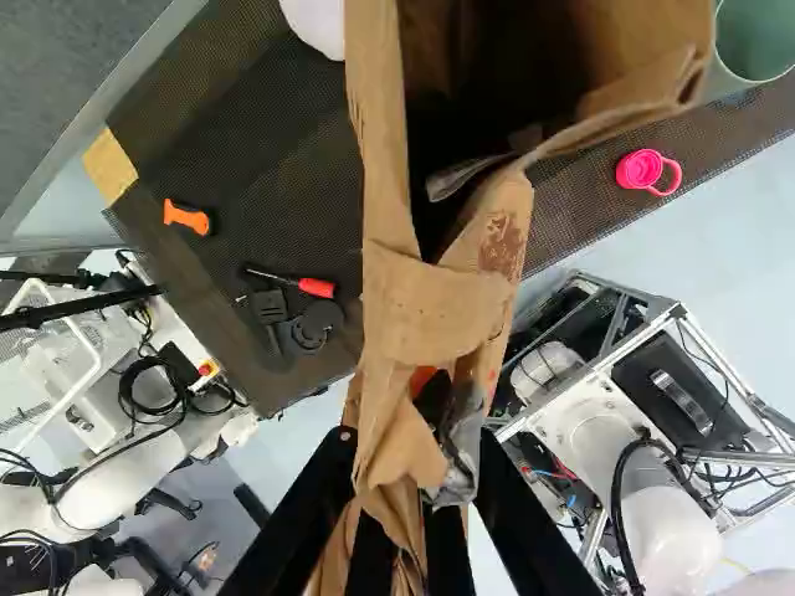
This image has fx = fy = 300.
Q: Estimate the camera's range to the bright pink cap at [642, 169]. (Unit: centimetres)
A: The bright pink cap at [642, 169] sits about 39.9 centimetres away.
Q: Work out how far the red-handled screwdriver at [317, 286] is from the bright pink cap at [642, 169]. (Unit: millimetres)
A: Best guess: 511 millimetres.
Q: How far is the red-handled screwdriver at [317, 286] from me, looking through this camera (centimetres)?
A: It's 50.5 centimetres away.
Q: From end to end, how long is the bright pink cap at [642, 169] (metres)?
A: That's around 0.091 metres.
